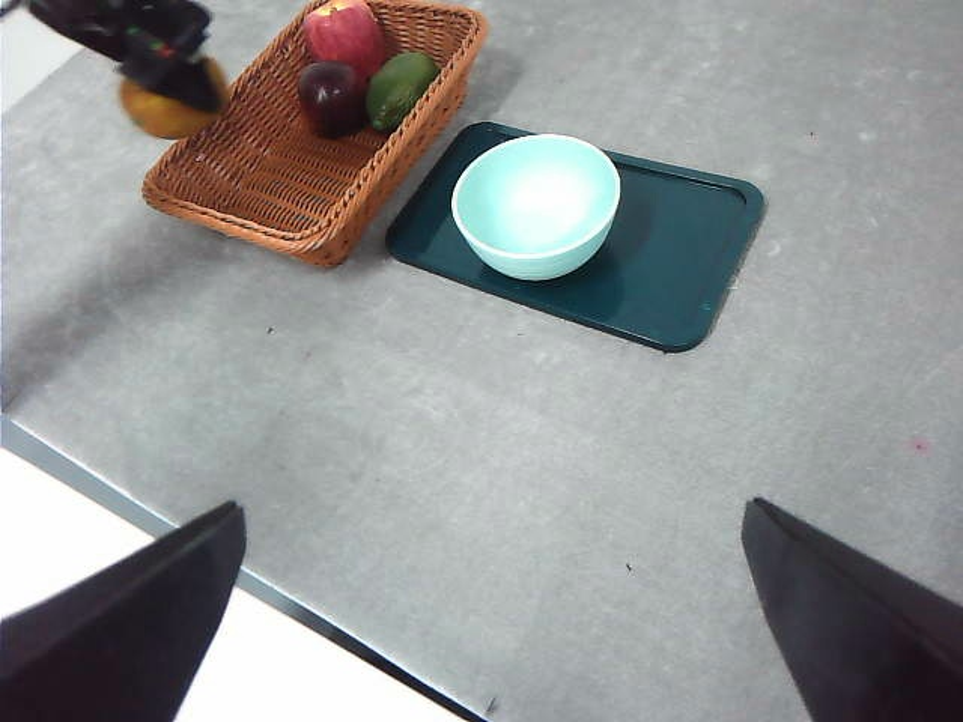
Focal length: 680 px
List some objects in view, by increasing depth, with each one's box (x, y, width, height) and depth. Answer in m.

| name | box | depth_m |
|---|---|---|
| dark green tray | [387, 122, 377, 230] | 0.502 |
| light green bowl | [451, 134, 169, 146] | 0.530 |
| green avocado | [366, 53, 73, 79] | 0.573 |
| dark purple fruit | [298, 62, 69, 76] | 0.580 |
| red apple | [304, 0, 81, 83] | 0.606 |
| brown wicker basket | [143, 0, 345, 266] | 0.616 |

